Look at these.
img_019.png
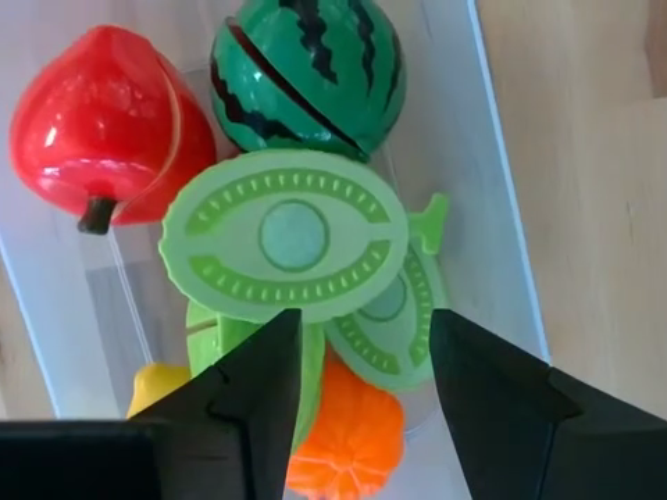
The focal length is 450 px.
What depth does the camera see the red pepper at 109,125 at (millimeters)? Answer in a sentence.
The camera sees the red pepper at 109,125 at a depth of 131 millimeters.
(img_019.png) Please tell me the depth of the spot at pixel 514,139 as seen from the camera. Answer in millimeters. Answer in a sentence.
The camera sees the spot at pixel 514,139 at a depth of 192 millimeters.
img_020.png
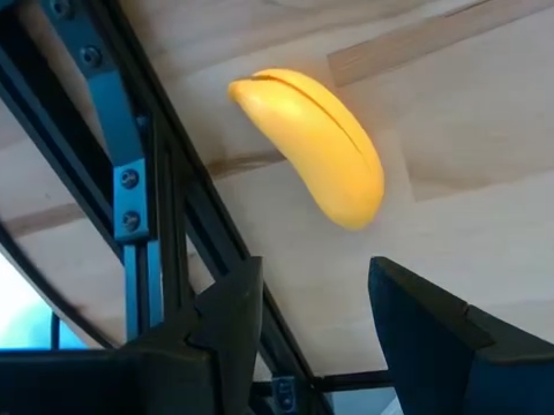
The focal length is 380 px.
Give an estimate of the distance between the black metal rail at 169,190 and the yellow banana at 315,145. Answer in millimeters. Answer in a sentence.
distance from the black metal rail at 169,190 to the yellow banana at 315,145 is roughly 74 millimeters
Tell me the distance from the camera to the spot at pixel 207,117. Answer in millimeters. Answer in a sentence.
The distance from the camera to the spot at pixel 207,117 is 197 millimeters.
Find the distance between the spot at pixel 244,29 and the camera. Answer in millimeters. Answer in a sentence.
The camera sees the spot at pixel 244,29 at a depth of 170 millimeters.
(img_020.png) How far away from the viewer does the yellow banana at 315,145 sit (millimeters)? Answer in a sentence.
The range from the camera to the yellow banana at 315,145 is 164 millimeters.
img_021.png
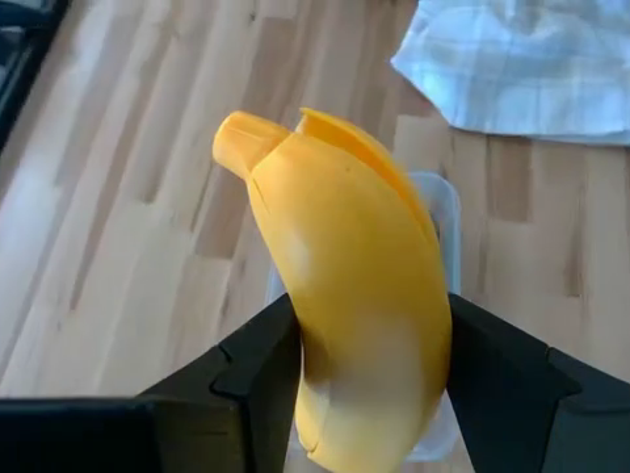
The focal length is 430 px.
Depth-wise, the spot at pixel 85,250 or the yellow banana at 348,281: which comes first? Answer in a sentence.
In the depth comparison of the spot at pixel 85,250 and the yellow banana at 348,281, the closer one is the yellow banana at 348,281.
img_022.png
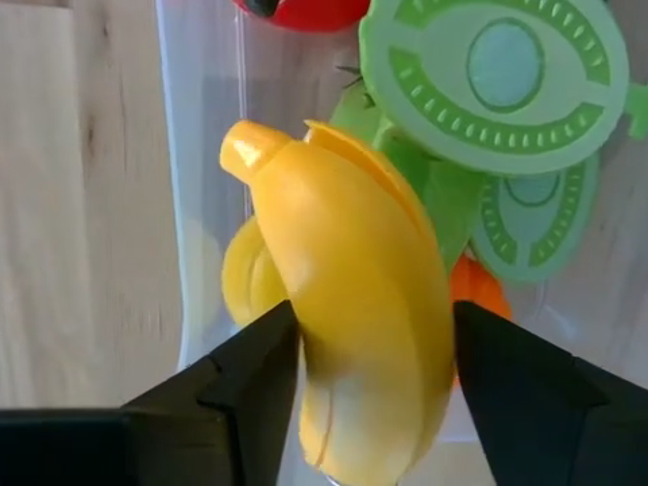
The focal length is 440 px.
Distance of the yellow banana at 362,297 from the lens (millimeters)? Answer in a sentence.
The picture puts the yellow banana at 362,297 at a depth of 87 millimeters.
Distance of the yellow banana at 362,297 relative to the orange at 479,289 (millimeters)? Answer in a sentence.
Taking depth into account, the orange at 479,289 and the yellow banana at 362,297 are 67 millimeters apart.
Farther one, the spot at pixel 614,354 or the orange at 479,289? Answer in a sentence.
Comparing how far the spot at pixel 614,354 and the orange at 479,289 are from the camera, the farther is the spot at pixel 614,354.
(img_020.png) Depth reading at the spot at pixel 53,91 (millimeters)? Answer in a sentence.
Measured from the camera, the spot at pixel 53,91 is 202 millimeters away.
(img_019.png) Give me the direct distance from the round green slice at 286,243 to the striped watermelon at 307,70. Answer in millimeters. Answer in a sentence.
As the crow flies, the round green slice at 286,243 to the striped watermelon at 307,70 is 49 millimeters.
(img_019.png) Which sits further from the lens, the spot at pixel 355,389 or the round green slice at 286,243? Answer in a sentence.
Out of the round green slice at 286,243 and the spot at pixel 355,389, the one further from the camera is the spot at pixel 355,389.
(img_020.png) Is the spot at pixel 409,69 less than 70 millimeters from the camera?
no
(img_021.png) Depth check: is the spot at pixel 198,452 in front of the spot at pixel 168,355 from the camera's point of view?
yes
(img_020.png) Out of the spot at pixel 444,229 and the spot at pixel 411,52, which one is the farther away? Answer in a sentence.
Comparing the spot at pixel 444,229 with the spot at pixel 411,52, the object at greater depth is the spot at pixel 444,229.
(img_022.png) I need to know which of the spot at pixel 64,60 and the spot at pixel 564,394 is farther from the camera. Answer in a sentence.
Depth comparison of the spot at pixel 64,60 and the spot at pixel 564,394: the farther is the spot at pixel 64,60.
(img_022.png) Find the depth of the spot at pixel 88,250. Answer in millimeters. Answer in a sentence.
From the lens, the spot at pixel 88,250 is about 183 millimeters away.
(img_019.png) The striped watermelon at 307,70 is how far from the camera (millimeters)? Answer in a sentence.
Seen from the camera, the striped watermelon at 307,70 lies at a depth of 127 millimeters.
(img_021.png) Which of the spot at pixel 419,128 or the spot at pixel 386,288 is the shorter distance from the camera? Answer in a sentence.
Looking at the spot at pixel 419,128 and the spot at pixel 386,288, the camera sits closer to the spot at pixel 386,288.
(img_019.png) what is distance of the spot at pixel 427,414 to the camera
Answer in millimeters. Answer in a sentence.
Seen from the camera, the spot at pixel 427,414 lies at a depth of 199 millimeters.
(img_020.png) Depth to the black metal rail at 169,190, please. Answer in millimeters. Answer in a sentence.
The z-distance from the camera to the black metal rail at 169,190 is 183 millimeters.
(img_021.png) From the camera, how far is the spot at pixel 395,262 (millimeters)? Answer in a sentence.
Along the camera's viewing axis, the spot at pixel 395,262 is 83 millimeters out.
